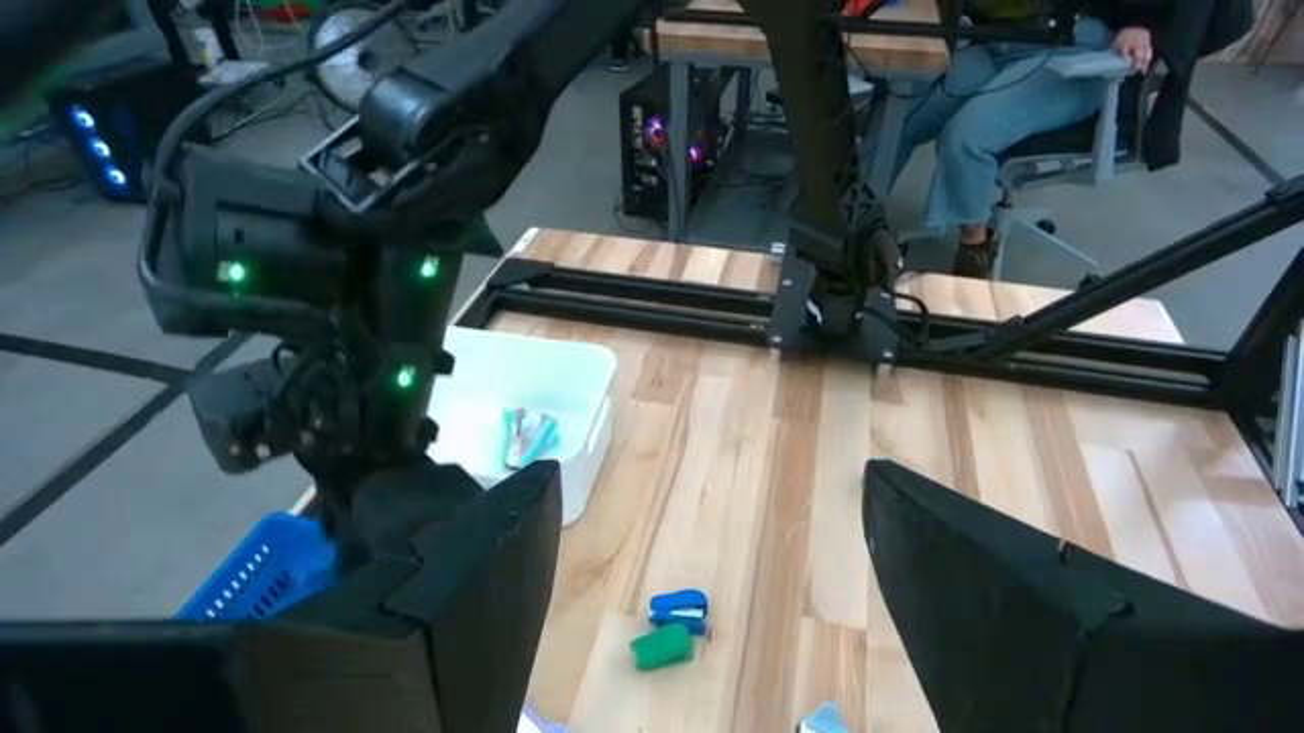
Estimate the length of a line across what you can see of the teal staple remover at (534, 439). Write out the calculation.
Physical span ≈ 4.4 cm
Edges: (504, 439), (555, 439)
Apparent span = 555 − 504 = 51 px
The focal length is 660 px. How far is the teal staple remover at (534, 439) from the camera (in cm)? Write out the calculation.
Depth = focal length × physical span / apparent span = 660 × 4.4 / 51 = 56.9 cm
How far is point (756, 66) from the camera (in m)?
1.71
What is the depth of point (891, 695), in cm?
40.8
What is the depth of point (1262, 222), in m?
0.49
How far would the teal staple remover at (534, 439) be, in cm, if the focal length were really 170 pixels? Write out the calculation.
Depth = focal length × physical span / apparent span = 170 × 4.4 / 51 = 14.7 cm
